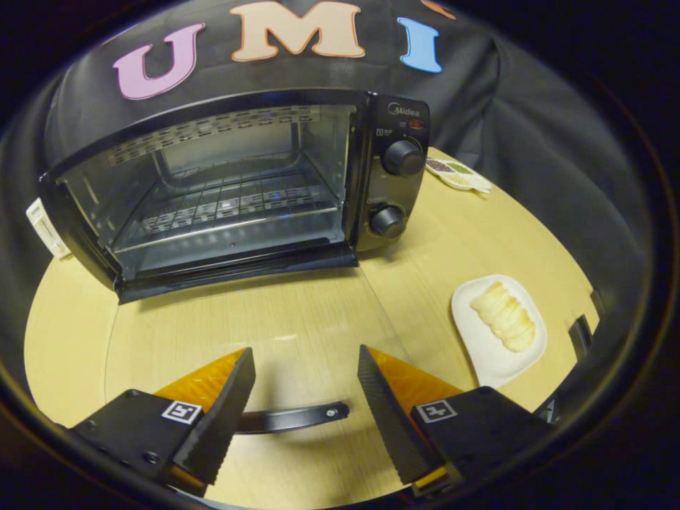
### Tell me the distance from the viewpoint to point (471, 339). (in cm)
19.0 centimetres

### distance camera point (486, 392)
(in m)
0.066 metres

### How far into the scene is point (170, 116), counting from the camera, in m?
0.088 metres

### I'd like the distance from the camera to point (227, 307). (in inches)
8.2 inches

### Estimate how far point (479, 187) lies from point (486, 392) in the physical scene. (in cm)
54.0 centimetres

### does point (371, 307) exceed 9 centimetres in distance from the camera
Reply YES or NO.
YES

